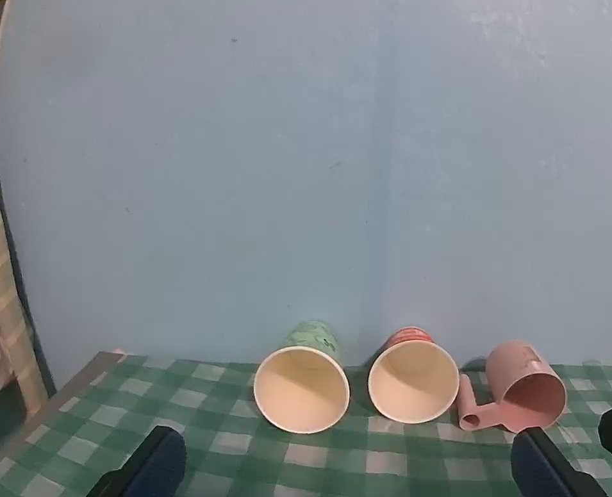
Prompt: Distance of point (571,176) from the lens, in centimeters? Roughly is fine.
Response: 40

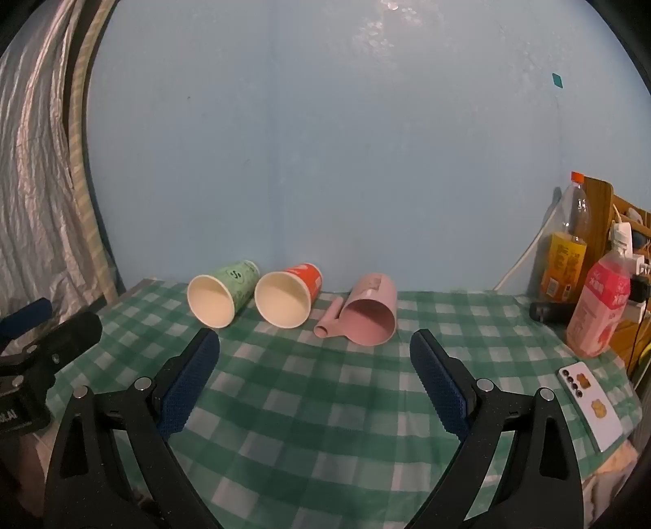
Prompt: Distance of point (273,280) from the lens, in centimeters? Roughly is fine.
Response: 36

